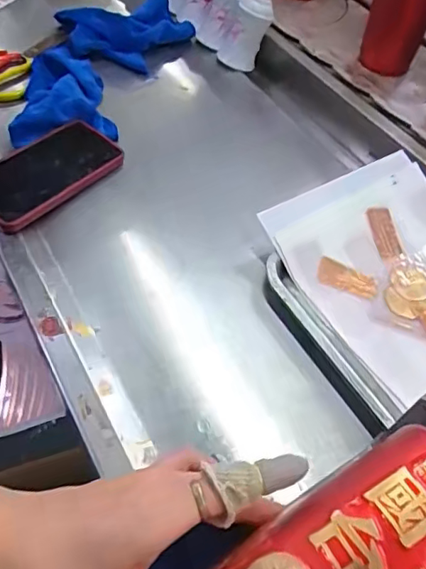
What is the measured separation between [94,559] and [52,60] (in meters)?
0.622

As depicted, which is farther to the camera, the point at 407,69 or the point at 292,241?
the point at 407,69

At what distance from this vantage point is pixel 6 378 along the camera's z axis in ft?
2.394

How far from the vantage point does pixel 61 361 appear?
0.438 m

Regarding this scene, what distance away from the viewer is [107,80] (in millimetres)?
710

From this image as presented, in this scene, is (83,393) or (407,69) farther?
(407,69)

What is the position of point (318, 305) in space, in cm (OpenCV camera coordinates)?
(10.3, 1.9, 51.1)

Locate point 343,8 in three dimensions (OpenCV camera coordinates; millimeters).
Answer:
(238, -501, 888)

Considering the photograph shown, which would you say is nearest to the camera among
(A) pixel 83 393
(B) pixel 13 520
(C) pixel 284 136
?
(B) pixel 13 520

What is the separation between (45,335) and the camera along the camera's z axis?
0.449 metres

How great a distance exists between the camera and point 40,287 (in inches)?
18.73

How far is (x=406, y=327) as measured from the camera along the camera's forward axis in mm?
506

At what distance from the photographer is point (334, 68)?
719mm

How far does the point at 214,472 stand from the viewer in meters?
0.287

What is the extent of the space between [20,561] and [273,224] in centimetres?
35.2

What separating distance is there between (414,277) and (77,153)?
0.381 meters

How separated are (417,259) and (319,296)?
0.119 meters

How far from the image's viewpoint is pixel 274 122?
2.310 feet

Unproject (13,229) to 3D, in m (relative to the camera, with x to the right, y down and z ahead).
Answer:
(-0.197, -0.055, 0.503)

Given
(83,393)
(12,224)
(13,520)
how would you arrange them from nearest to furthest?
(13,520)
(83,393)
(12,224)

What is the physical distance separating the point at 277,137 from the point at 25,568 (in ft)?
1.915

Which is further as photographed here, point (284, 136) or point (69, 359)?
point (284, 136)

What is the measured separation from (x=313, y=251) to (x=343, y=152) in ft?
0.857
